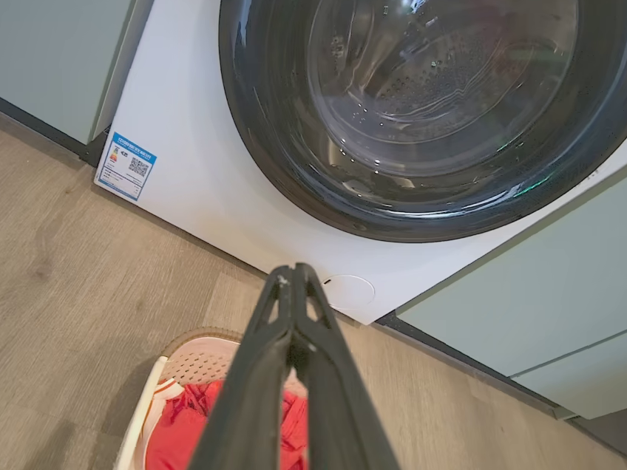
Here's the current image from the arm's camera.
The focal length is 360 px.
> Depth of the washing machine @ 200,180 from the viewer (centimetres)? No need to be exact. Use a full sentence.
The z-distance from the camera to the washing machine @ 200,180 is 56 cm.
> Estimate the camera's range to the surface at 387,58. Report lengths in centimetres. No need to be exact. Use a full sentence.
Seen from the camera, the surface at 387,58 lies at a depth of 44 cm.
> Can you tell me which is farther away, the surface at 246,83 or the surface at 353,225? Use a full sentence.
Looking at the surface at 246,83 and the surface at 353,225, the one further back is the surface at 353,225.
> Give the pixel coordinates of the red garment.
179,440
